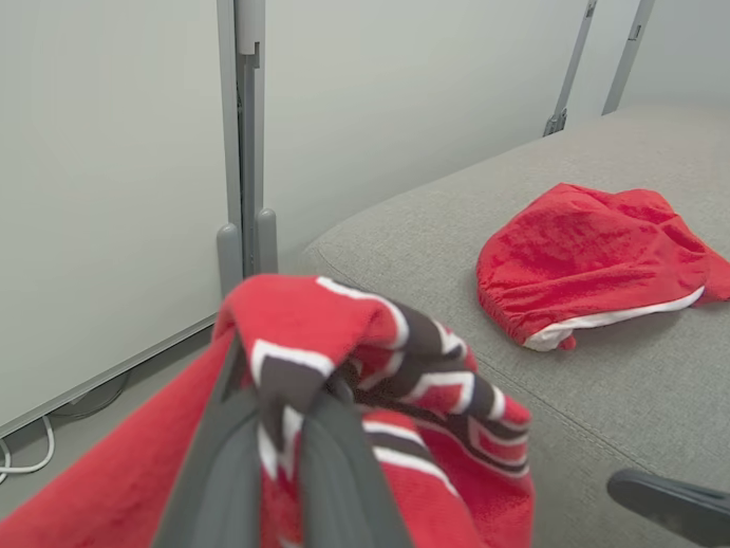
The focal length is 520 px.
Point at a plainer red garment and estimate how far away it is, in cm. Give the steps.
Position in the image: (595, 261)
Edge pixels: (478, 292), (687, 229)
Apparent span = √((687 − 478)² + (292 − 229)²) = 218 px
Real span ≈ 17.8 cm
Depth = focal length × real span ÷ apparent span = 520 × 17.8 ÷ 218 = 42.5 cm
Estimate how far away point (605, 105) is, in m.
1.371
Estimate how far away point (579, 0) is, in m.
1.212
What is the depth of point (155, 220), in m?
0.709
